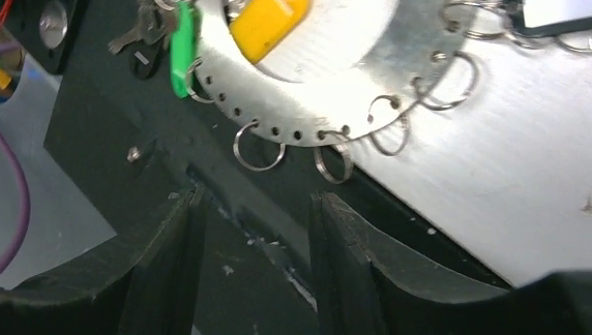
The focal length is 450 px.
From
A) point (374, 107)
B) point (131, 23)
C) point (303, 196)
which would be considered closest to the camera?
point (374, 107)

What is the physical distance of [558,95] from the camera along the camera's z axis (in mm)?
150

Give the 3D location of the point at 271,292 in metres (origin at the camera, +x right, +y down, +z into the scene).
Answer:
(-0.012, 0.060, 0.220)

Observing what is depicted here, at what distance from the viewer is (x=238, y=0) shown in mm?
208

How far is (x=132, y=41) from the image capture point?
247 mm

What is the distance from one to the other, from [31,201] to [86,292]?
1.045 ft

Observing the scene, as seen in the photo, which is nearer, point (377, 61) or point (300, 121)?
point (377, 61)

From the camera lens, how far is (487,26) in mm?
156

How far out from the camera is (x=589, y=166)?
0.149 m

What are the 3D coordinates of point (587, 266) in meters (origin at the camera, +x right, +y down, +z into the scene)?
(0.094, 0.032, 0.153)

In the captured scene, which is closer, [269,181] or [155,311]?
[155,311]

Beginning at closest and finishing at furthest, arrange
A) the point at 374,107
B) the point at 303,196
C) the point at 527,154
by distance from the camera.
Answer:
the point at 527,154 < the point at 374,107 < the point at 303,196

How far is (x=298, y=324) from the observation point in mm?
215

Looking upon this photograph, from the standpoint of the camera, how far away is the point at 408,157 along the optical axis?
0.586 feet

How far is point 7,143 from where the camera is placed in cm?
33.6

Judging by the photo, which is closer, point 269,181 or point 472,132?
point 472,132

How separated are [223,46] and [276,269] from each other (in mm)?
110

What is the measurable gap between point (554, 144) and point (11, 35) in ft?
1.101

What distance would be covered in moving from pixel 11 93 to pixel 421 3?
308 mm

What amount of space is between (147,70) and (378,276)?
0.206 meters

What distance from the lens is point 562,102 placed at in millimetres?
149

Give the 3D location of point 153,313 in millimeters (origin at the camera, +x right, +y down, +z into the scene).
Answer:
(-27, 28, 84)

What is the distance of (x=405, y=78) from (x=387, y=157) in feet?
0.105
